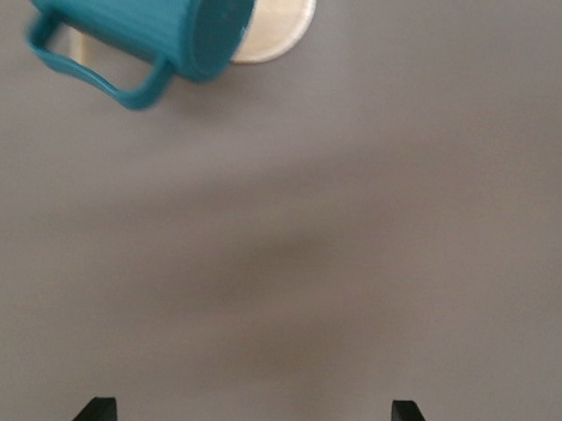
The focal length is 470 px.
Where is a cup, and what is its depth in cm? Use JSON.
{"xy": [169, 2], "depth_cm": 25.9}
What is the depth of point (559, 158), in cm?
55.2
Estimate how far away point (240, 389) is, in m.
0.60
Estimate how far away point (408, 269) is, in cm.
57.3
